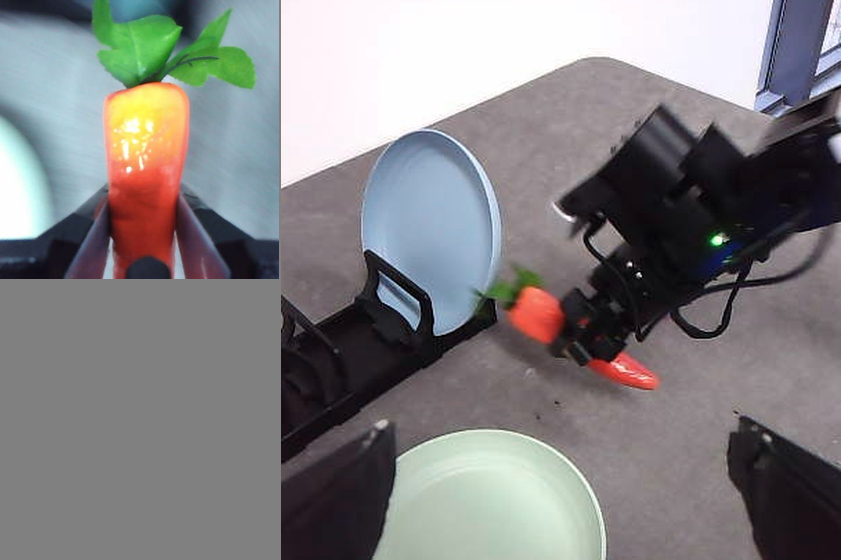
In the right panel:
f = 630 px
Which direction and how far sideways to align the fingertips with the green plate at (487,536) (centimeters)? 6.0 cm left
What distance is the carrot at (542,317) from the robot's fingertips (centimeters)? about 40.1 cm
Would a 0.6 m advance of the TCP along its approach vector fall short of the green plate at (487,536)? no
